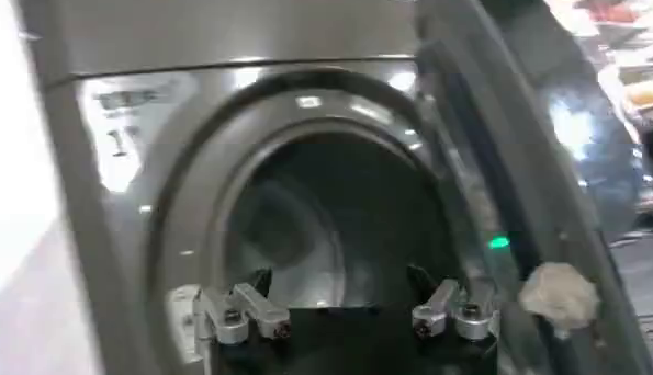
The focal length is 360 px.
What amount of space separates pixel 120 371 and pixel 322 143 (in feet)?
1.247

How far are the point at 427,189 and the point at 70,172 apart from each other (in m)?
0.510

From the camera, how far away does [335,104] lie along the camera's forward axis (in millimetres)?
564

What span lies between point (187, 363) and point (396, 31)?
0.611 meters

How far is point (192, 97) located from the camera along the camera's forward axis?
0.450 metres

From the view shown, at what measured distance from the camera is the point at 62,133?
0.393m

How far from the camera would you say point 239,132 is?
1.582ft

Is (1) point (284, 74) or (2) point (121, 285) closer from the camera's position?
(2) point (121, 285)

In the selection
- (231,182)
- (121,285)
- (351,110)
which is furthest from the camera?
(351,110)

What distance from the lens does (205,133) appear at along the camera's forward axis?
1.484 feet

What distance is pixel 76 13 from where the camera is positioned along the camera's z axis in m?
0.414

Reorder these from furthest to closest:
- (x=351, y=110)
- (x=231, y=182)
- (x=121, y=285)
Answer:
1. (x=351, y=110)
2. (x=231, y=182)
3. (x=121, y=285)

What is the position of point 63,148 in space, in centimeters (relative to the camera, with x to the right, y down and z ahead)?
(-28.7, -4.3, 39.2)

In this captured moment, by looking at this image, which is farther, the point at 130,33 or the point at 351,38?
the point at 351,38

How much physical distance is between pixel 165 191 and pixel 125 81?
136 millimetres

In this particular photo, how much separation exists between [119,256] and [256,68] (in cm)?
29.0

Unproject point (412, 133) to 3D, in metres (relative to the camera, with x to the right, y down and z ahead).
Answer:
(0.146, -0.093, 0.621)

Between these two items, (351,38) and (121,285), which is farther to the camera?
(351,38)

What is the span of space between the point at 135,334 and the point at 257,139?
10.72 inches

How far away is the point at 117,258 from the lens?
0.386 m

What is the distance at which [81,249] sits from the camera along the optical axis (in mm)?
387

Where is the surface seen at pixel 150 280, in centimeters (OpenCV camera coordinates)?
(-19.5, 10.3, 40.2)

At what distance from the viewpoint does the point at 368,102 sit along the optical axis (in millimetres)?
590
